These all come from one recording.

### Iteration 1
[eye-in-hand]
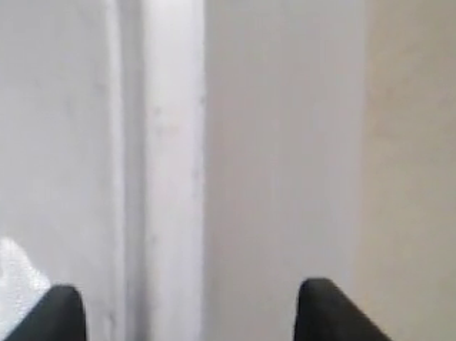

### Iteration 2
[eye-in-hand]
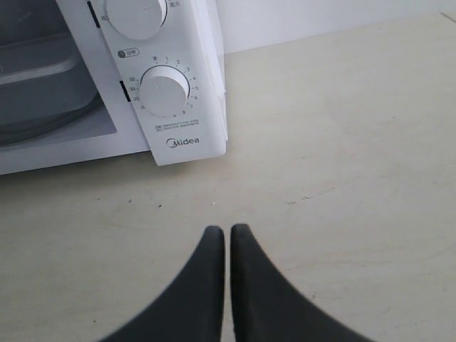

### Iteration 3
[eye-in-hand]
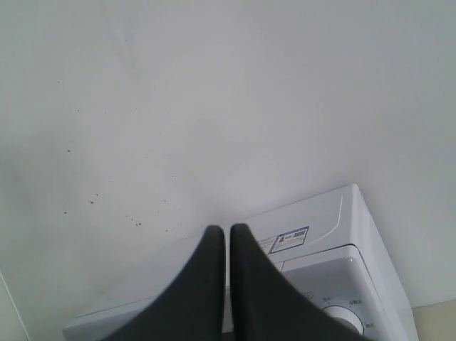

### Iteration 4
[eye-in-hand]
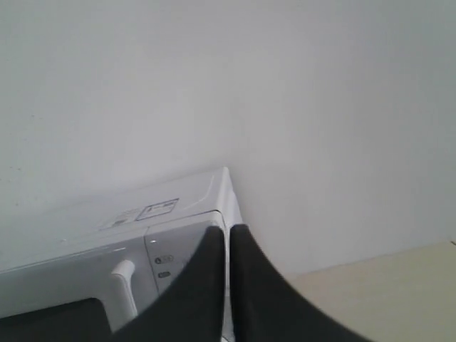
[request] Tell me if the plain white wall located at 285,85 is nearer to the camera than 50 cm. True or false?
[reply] false
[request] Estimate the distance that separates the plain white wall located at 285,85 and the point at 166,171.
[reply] 27.4 cm
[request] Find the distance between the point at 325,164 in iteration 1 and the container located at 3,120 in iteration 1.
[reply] 7.5 cm
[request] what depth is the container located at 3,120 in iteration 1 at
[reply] 15.3 cm
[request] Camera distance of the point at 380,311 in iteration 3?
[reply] 35.6 cm
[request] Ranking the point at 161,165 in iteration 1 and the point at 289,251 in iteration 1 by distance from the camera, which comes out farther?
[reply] the point at 289,251 in iteration 1
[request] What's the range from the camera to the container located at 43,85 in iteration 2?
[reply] 41.9 cm
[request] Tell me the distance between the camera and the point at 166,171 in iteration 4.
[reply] 67.0 cm
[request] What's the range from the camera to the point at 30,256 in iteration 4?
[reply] 40.1 cm
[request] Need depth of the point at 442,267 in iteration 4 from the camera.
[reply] 61.3 cm
